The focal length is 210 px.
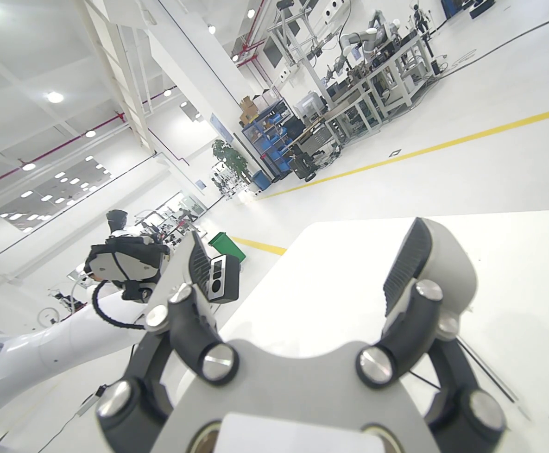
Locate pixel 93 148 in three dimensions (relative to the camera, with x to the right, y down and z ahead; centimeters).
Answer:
(-497.0, -221.2, 635.4)

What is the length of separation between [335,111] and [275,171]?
2.38 metres

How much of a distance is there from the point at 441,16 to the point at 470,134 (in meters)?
5.40

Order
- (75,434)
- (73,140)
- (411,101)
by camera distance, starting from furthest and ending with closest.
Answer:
1. (73,140)
2. (411,101)
3. (75,434)

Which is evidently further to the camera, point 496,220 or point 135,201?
point 135,201

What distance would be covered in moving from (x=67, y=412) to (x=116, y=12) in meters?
5.88

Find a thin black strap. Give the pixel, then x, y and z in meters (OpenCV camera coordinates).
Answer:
[489,375], at (0.216, 0.149, 0.188)

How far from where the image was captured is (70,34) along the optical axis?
162.43 inches

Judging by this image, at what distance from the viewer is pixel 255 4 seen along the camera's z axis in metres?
5.46

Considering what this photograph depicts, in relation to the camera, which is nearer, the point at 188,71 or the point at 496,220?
the point at 496,220

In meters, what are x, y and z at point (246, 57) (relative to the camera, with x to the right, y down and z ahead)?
(-0.795, -5.163, 6.175)

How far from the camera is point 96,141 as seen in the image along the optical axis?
248.53 inches

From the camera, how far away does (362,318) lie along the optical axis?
328 mm

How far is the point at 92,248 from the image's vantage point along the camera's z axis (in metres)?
0.23

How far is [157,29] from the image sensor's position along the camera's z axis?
410.5 centimetres

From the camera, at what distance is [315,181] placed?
3.55 meters

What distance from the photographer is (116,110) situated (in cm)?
644.2

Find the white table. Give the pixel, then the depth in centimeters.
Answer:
(518, 247), 24.1 centimeters

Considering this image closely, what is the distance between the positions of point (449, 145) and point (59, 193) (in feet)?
27.74
